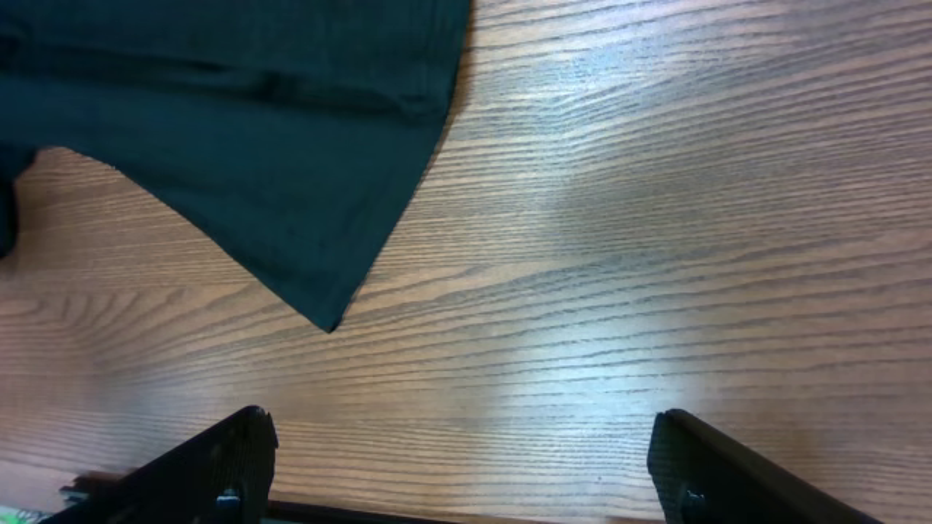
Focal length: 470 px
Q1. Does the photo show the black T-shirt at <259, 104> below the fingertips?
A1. no

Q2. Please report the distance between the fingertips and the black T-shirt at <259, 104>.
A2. about 0.287m

